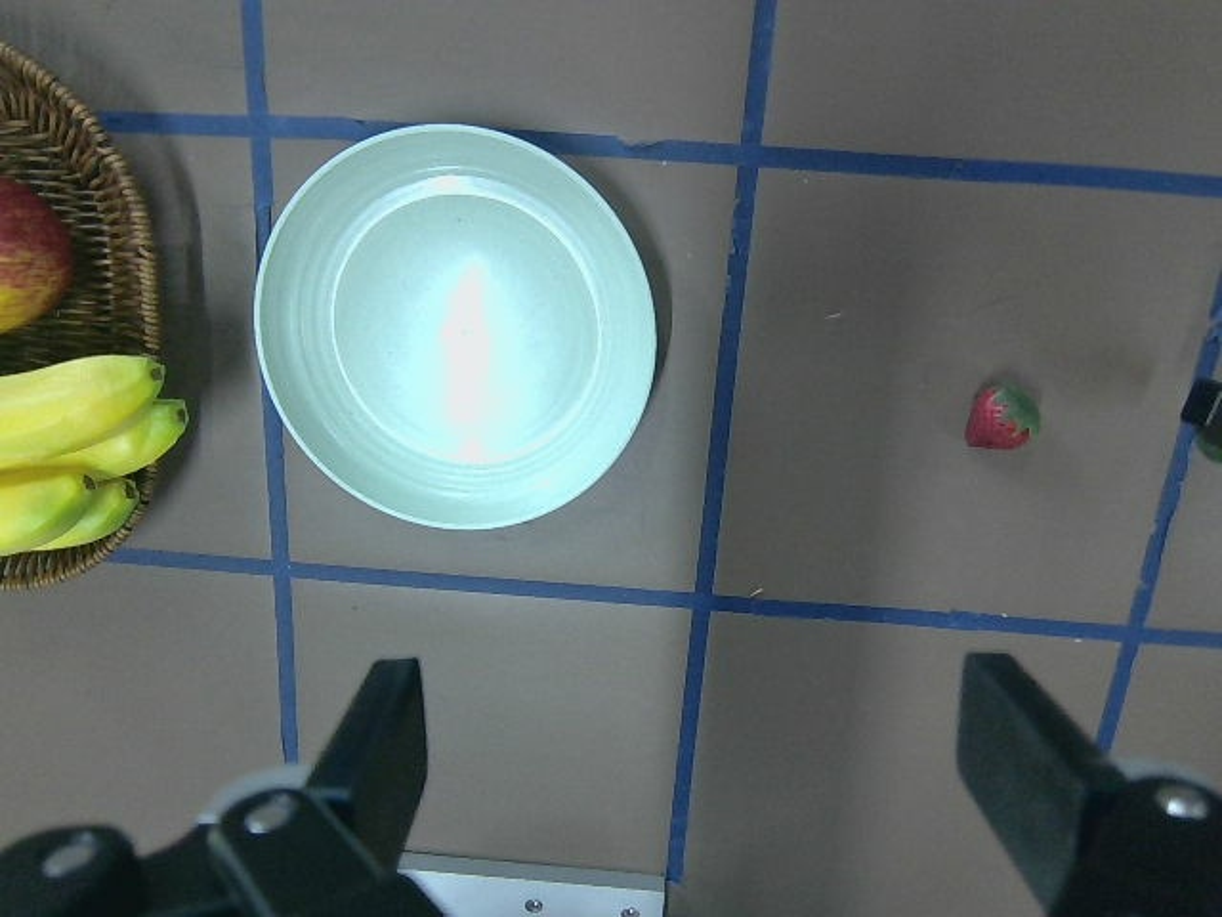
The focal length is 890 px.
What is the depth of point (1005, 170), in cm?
42.0
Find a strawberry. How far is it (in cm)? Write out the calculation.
Pixel: (1003, 421)
Opposite edges: (1002, 386), (1002, 447)
Apparent size = 447 − 386 = 61 px
True size ≈ 3.0 cm
Depth = focal length × true size ÷ apparent size = 890 × 3.0 ÷ 61 = 43.8 cm
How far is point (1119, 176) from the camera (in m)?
0.42
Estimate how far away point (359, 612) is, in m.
0.51
